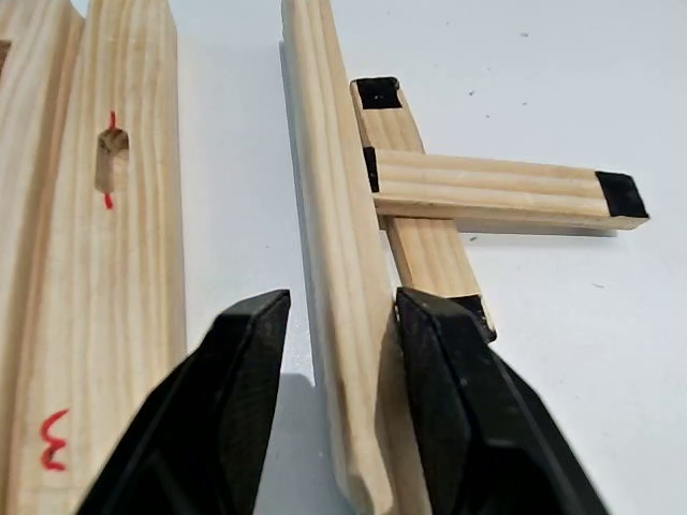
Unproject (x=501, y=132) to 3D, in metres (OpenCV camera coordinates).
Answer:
(0.085, -0.078, 0.175)

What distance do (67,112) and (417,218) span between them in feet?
0.473

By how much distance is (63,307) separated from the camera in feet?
0.327

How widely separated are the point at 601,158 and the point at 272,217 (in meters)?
0.177

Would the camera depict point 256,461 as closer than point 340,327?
Yes

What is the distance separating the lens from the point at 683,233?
16.0 centimetres

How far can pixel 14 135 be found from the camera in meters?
0.116

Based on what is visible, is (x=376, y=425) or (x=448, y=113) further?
(x=448, y=113)

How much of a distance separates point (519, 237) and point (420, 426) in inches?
4.26

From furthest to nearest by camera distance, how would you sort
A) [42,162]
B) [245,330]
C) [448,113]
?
[448,113] > [42,162] > [245,330]

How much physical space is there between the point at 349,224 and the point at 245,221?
5.2 cm

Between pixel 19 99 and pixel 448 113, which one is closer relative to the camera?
pixel 19 99

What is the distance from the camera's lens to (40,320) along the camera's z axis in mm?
98

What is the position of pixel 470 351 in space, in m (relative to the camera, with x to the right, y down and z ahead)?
(0.025, 0.015, 0.065)

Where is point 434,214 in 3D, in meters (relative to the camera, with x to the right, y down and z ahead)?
(0.038, -0.026, 0.136)

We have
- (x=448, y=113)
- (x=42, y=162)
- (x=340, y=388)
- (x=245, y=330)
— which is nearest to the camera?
(x=245, y=330)

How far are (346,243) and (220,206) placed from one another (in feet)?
0.216

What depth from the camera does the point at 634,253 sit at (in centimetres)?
15.2

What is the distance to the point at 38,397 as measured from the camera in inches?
3.57

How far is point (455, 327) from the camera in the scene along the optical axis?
0.070 meters

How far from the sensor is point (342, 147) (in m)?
0.123

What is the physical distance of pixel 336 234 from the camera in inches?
4.28

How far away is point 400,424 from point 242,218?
102mm
